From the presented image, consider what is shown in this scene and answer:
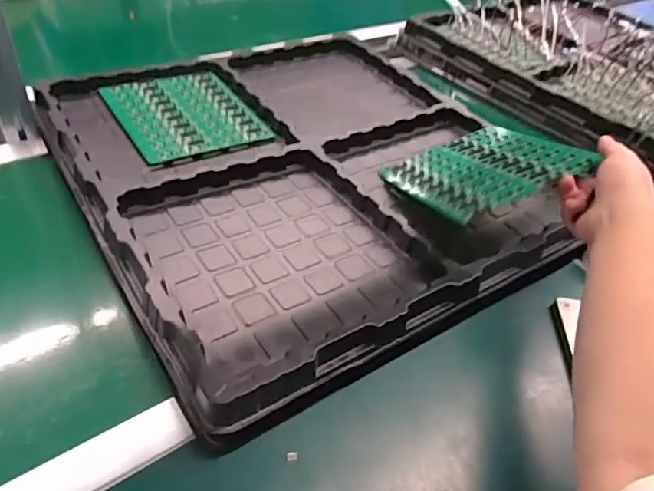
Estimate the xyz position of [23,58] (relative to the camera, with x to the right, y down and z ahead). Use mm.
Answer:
(-774, -476, 1272)

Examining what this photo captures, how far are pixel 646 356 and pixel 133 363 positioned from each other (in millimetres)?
388

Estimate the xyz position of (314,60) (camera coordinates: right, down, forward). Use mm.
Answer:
(-21, -315, 864)

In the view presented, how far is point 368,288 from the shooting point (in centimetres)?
49.9

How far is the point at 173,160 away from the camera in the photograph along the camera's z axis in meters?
0.614

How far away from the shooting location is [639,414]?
0.278 meters

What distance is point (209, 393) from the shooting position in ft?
1.208

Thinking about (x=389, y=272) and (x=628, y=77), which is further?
(x=628, y=77)

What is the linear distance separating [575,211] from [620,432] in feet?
0.898

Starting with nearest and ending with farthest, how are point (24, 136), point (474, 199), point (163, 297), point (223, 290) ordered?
point (163, 297) < point (223, 290) < point (474, 199) < point (24, 136)

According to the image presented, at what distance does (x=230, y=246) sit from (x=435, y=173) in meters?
0.255

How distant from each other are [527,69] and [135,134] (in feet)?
2.157

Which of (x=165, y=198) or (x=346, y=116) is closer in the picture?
(x=165, y=198)

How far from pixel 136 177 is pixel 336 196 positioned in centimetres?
23.6

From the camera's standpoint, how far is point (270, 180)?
0.615m

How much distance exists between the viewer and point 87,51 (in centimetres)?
115.8

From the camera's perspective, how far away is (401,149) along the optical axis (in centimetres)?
69.9

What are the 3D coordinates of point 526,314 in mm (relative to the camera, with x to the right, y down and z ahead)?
(234, 81, 601)

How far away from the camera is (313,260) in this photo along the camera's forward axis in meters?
0.520

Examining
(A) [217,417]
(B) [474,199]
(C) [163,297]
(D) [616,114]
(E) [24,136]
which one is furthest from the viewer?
(D) [616,114]

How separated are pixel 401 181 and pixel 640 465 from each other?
0.404m

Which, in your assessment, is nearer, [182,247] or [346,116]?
[182,247]

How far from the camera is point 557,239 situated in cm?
54.5
